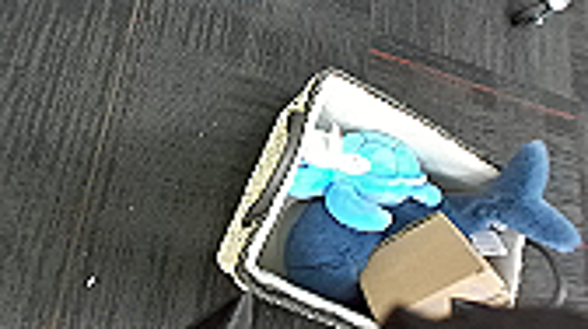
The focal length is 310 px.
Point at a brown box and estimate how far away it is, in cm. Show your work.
Location: (425, 271)
Edges: (361, 282), (481, 256)
Apparent size = sqrt((481 - 361)^2 + (282 - 256)^2) = 123 px
Physical size ≈ 13.8 cm
Distance = focal length * physical size / apparent size = 310 * 13.8 / 123 = 34.8 cm
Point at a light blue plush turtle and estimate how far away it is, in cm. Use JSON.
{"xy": [358, 169], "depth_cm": 41.9}
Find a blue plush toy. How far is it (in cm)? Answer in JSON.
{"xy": [330, 246], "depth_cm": 39.9}
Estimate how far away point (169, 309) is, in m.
0.45
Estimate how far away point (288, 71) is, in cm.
56.9
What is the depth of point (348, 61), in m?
0.62
